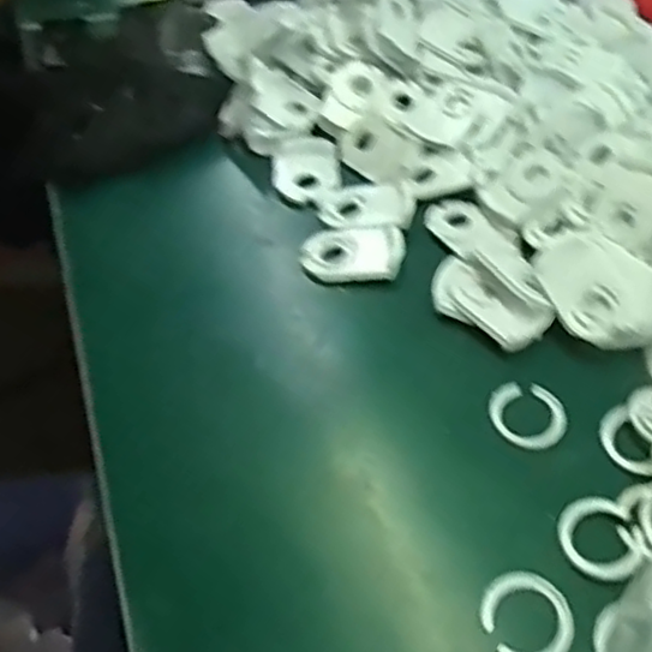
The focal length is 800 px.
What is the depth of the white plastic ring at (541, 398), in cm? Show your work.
Edges: (488, 416), (567, 417)
Real size ≈ 5.7 cm
Size in the image = √((567 − 488)² + (417 − 416)²) = 79 px
Depth = focal length × real size / size in the image = 800 × 5.7 / 79 = 57.7 cm
